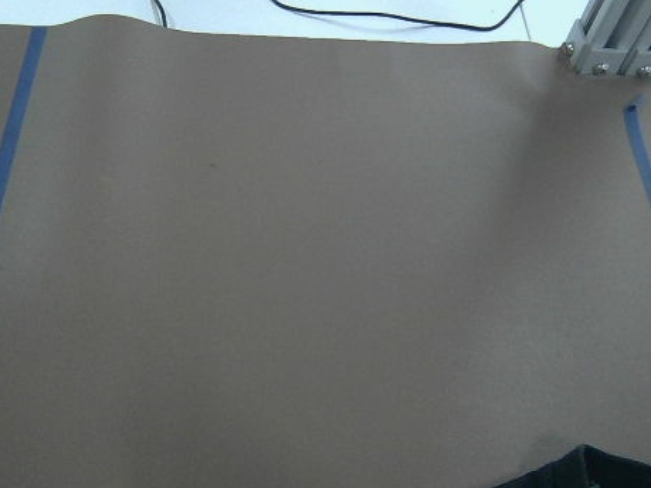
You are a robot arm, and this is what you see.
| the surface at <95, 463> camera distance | 30 cm |
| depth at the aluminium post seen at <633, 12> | 43 cm |
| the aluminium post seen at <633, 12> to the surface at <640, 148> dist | 9 cm |
